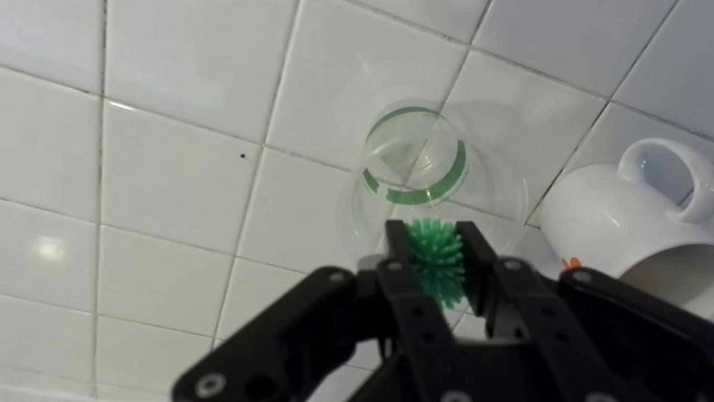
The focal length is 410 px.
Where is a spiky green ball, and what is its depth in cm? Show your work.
Position in the image: (435, 239)
Endpoints: (431, 219), (445, 307)
Size in pixels = sqrt((445 - 431)**2 + (307 - 219)**2) = 89 px
Actual size ~ 3.5 cm
Depth = focal length * actual size / size in pixels = 410 * 3.5 / 89 = 16.1 cm
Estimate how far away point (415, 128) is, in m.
0.26
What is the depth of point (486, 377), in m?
0.08
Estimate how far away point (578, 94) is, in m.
0.29
